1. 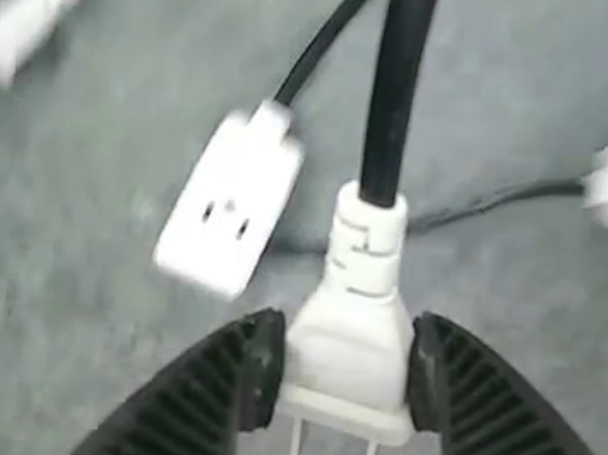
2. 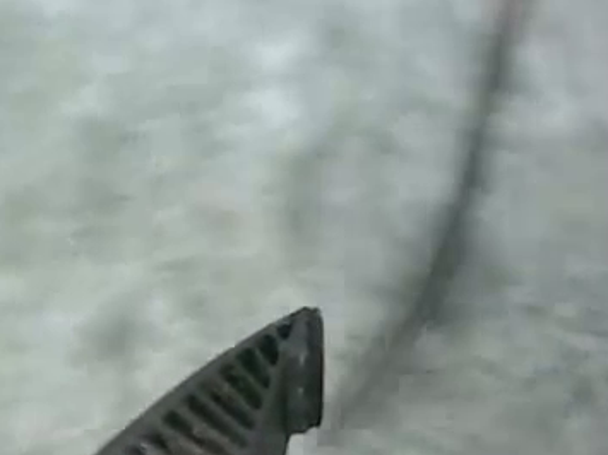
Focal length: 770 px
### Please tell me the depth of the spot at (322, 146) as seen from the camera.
The spot at (322, 146) sits about 156 mm away.

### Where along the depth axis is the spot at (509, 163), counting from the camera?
It's roughly 155 mm from the lens.

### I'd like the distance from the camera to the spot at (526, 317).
152 mm or so.

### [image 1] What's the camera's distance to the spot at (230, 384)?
About 112 mm from the camera.

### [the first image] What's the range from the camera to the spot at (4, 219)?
About 256 mm from the camera.

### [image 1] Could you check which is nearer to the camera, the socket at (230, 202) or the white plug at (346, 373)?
The white plug is in front.

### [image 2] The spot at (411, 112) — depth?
The camera is 156 mm from the spot at (411, 112).

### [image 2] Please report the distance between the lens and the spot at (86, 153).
157 mm or so.

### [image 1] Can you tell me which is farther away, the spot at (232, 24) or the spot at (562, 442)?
The spot at (232, 24) is the more distant one.

